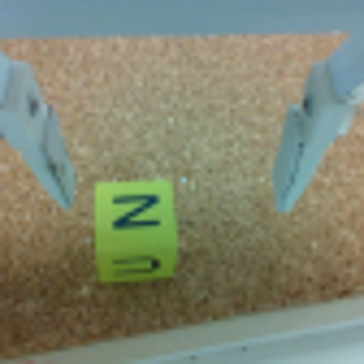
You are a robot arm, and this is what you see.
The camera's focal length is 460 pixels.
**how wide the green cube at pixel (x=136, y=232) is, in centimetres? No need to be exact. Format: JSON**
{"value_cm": 3}

